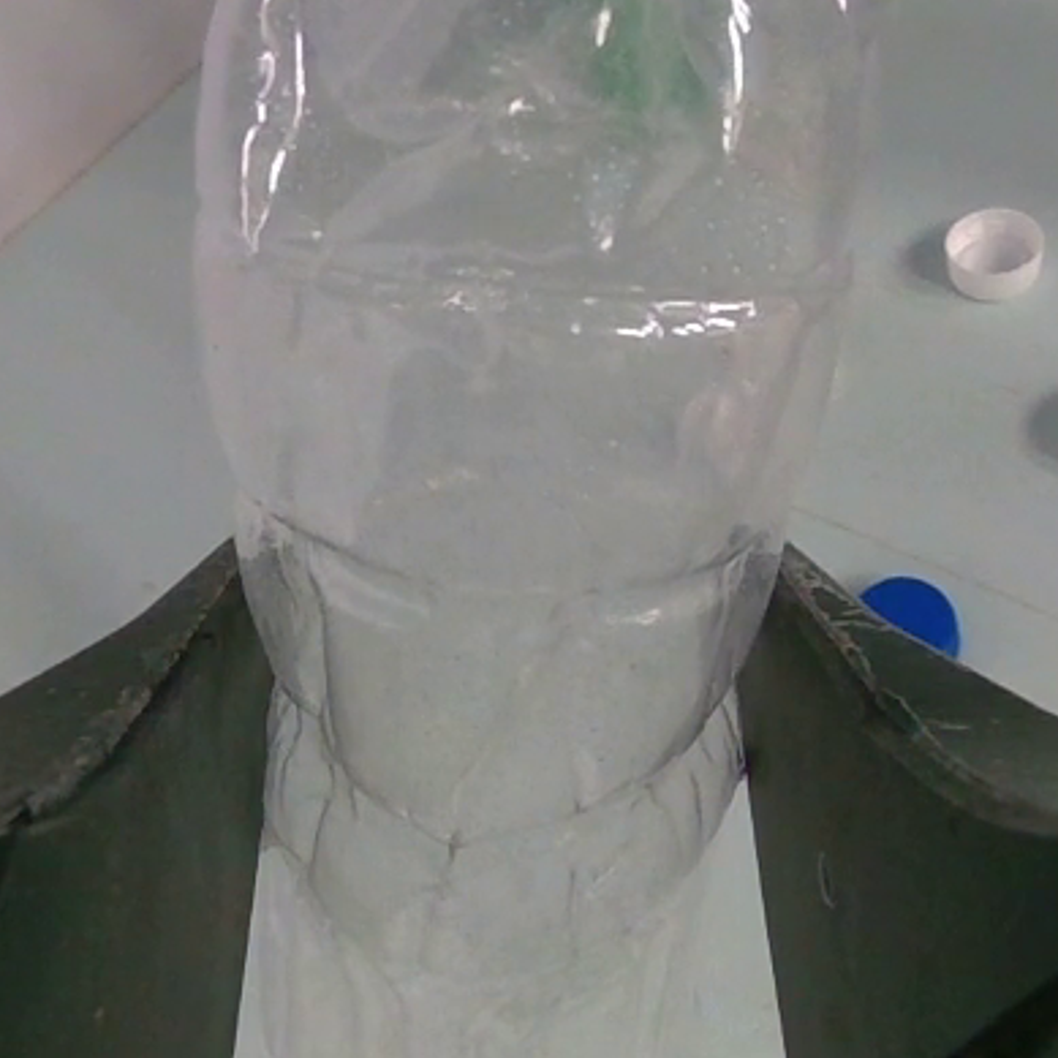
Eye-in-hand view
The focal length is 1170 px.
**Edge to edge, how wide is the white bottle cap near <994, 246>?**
3.2 cm.

